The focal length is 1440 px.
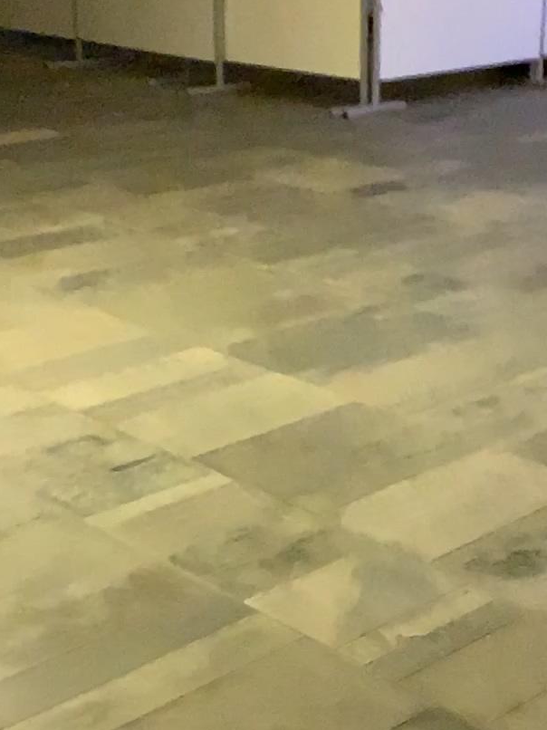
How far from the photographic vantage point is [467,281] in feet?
12.9

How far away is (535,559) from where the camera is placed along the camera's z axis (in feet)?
7.60

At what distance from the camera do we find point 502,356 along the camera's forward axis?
3.32 m

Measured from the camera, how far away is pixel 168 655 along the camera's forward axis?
2.04 m

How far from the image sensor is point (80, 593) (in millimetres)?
2211

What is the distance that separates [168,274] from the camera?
398cm

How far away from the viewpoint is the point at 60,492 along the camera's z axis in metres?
2.58

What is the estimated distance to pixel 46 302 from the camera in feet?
12.2

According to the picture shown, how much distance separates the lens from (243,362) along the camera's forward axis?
129 inches
